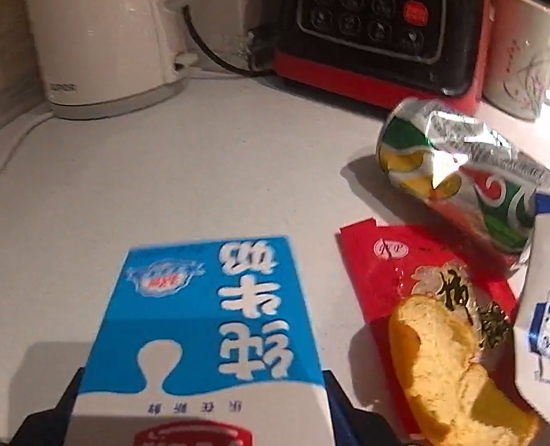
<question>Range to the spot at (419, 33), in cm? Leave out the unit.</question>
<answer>27.3</answer>
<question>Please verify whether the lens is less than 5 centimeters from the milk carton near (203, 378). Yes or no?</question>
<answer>No.</answer>
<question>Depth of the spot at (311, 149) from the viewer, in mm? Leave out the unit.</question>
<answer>283</answer>
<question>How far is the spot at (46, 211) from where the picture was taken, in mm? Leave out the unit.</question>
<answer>224</answer>
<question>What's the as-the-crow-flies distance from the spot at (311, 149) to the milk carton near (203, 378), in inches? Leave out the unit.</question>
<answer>8.6</answer>
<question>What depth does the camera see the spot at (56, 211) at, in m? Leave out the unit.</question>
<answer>0.224</answer>
